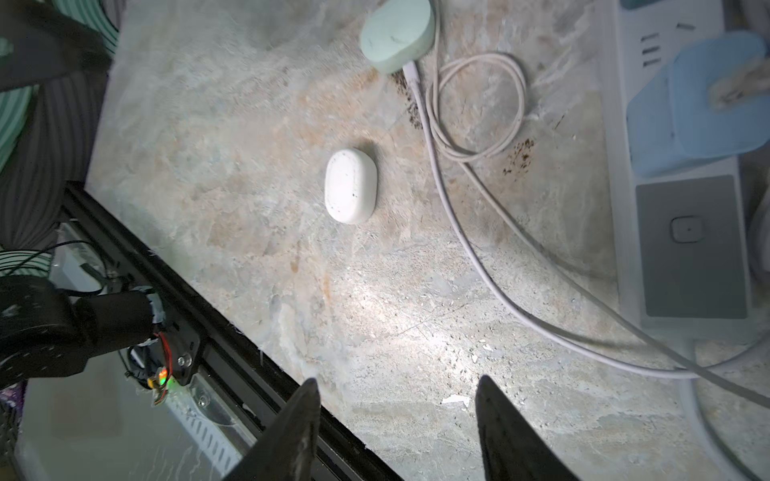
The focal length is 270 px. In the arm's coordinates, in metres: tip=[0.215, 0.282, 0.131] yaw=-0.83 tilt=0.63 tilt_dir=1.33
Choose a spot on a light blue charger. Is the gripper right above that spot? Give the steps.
Light blue charger: pixel (683, 134)
Spot straight below the gripper: (454, 315)
Offset right in the picture ≈ 0.103 m
Offset up in the picture ≈ 0.090 m
Picture right, in the arm's axes = (cos(yaw), sin(yaw)) = (cos(-0.83), sin(-0.83)) = (0.675, -0.738)
Picture up, in the arm's axes = (-sin(yaw), cos(yaw)) = (0.738, 0.675)
Move = offset right · picture right + offset up · picture up = 0.103 · (0.675, -0.738) + 0.090 · (0.738, 0.675) = (0.136, -0.015) m
New position = tip + move = (0.215, 0.282) + (0.136, -0.015) = (0.351, 0.267) m
Distance to move = √(0.136² + (-0.015)²) = 0.137 m
Lined up (within 0.02 m)? 0.137 ≥ 0.02, so no
